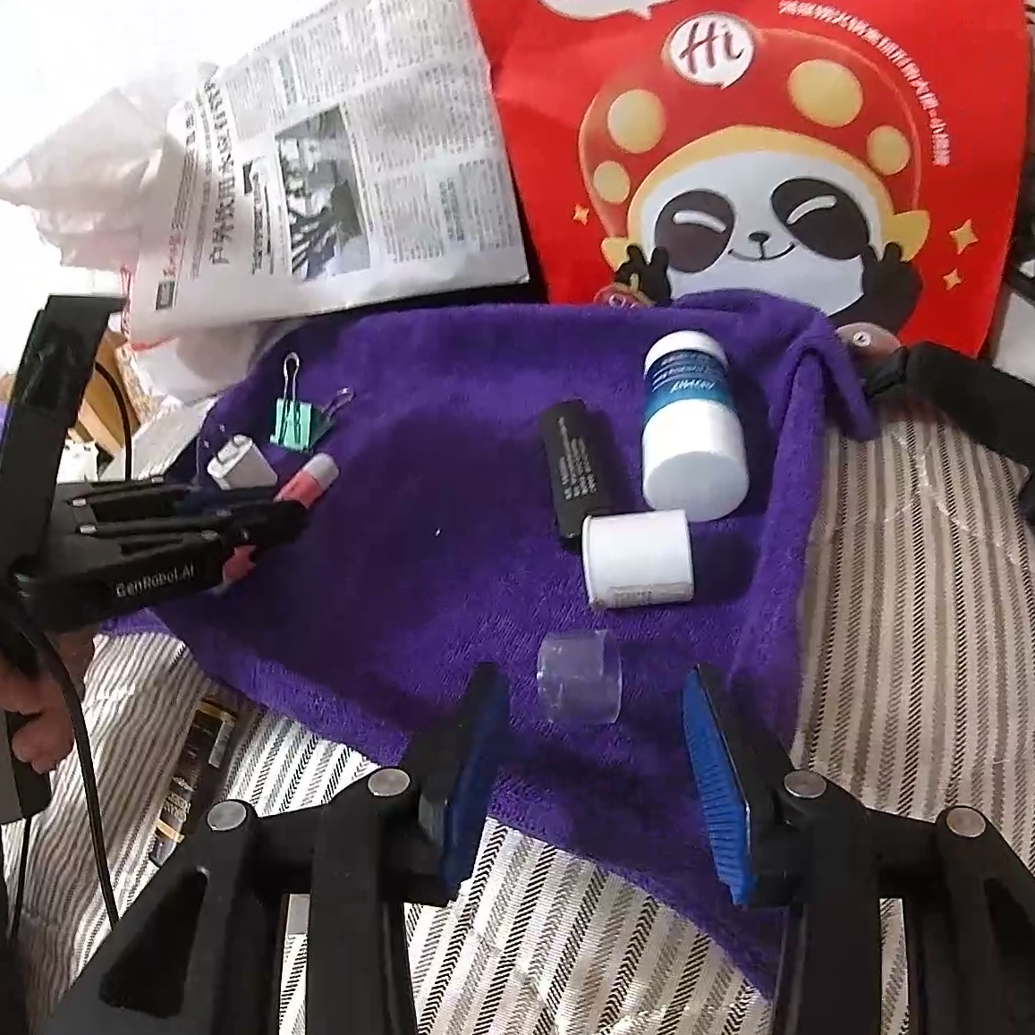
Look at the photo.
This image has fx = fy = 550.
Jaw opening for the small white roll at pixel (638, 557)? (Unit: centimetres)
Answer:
Probably around 3.1 cm.
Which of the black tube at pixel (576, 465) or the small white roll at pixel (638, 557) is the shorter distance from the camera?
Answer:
The small white roll.
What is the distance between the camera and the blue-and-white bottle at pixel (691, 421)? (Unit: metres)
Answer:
Maybe 0.177 m.
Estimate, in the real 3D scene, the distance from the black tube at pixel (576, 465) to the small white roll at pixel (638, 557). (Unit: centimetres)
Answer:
It's about 6.2 cm.
